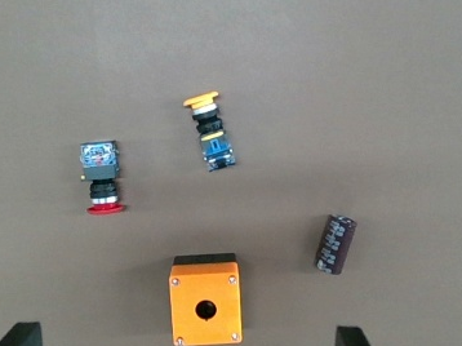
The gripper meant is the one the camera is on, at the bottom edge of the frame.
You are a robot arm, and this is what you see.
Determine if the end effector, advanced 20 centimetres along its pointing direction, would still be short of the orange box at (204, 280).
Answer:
yes
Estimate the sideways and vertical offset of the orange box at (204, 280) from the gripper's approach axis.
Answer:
left by 0.9 centimetres; down by 10.7 centimetres
